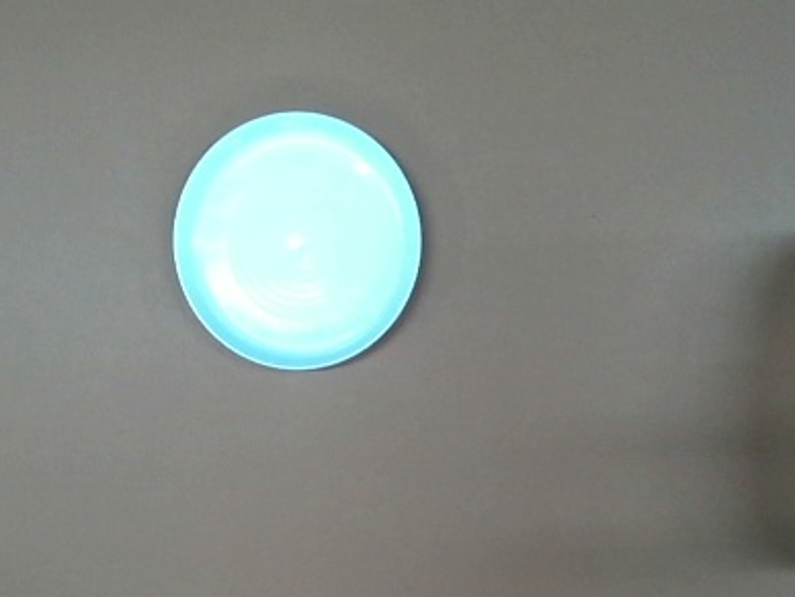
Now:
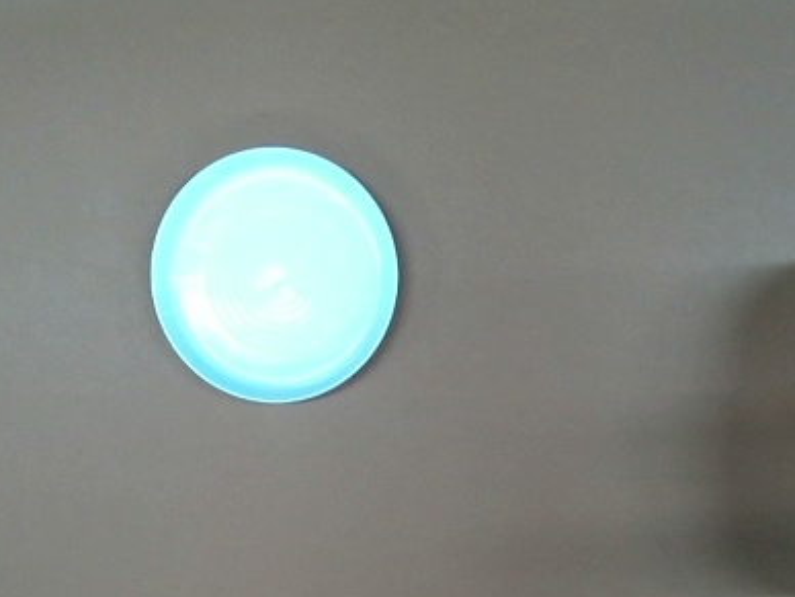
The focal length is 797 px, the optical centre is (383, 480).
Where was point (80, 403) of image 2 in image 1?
[102, 370]
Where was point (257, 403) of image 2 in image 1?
[278, 370]
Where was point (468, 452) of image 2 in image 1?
[489, 420]
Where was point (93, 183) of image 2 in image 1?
[115, 149]
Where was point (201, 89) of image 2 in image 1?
[224, 53]
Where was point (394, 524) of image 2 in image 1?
[414, 493]
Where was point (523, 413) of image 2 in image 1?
[545, 381]
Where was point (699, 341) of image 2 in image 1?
[724, 309]
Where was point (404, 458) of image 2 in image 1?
[425, 426]
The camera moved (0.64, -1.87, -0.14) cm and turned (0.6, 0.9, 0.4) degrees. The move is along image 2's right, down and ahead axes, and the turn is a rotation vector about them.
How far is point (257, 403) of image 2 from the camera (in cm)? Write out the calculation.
Match in image 1: (278, 370)
Lens distortion: small
With the camera's turn undone = (278, 370) rotated by (-0.6, -0.9, -0.4) degrees = (265, 379)
Disparity in y = 379 - 403 = -24 px
Pixels from centre = 379 - 480 = -101 px
Depth = (focal length * move down - pixels from centre * move ahead) / disparity = (797 * (-1.87) - (-101) * (-0.14)) / (-24) = (-1490.39 - 14.14) / (-24) = -1504.53 / (-24) = 62.7 cm
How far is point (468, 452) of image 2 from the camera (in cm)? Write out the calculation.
Match in image 1: (489, 420)
Lens distortion: small
With the camera's turn undone = (489, 420) rotated by (-0.6, -0.9, -0.4) degrees = (476, 428)
Disparity in y = 428 - 452 = -24 px
Pixels from centre = 428 - 480 = -52 px
Depth = (focal length * move down - pixels from centre * move ahead) / disparity = (797 * (-1.87) - (-52) * (-0.14)) / (-24) = (-1490.39 - 7.28) / (-24) = -1497.67 / (-24) = 62.4 cm
